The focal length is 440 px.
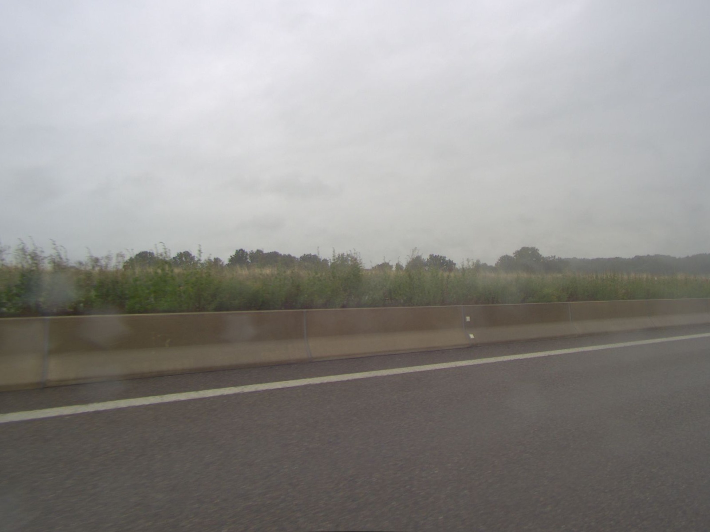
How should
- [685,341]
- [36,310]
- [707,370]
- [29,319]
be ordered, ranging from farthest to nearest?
[685,341] > [707,370] > [36,310] > [29,319]

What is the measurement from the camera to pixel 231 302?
711cm

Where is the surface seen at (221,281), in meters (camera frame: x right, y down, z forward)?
(-2.21, 0.25, 7.24)

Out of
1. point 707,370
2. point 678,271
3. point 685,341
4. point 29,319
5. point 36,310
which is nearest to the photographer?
point 29,319

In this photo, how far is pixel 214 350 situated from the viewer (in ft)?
21.2

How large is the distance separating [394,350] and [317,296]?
5.55 feet

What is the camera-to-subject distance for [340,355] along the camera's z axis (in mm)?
7313

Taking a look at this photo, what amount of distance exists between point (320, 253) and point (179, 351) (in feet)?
10.3

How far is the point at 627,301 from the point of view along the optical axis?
12045 millimetres

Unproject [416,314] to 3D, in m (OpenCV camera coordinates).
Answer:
(1.17, 0.89, 8.35)

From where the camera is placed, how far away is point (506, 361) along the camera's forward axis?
23.6ft

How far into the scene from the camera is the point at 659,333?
35.5 ft

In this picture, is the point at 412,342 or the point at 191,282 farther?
the point at 412,342

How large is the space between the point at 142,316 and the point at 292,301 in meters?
2.40

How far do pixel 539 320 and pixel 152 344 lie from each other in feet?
26.7

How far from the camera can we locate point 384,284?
895 cm

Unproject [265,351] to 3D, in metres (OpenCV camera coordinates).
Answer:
(-1.39, 1.27, 6.78)

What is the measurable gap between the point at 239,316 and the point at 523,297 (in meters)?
6.90

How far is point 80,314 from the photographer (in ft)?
20.4

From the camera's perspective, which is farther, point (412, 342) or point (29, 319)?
point (412, 342)

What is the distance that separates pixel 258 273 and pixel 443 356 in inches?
137

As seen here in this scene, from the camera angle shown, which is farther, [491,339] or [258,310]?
[491,339]

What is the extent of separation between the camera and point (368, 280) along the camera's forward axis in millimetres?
8790
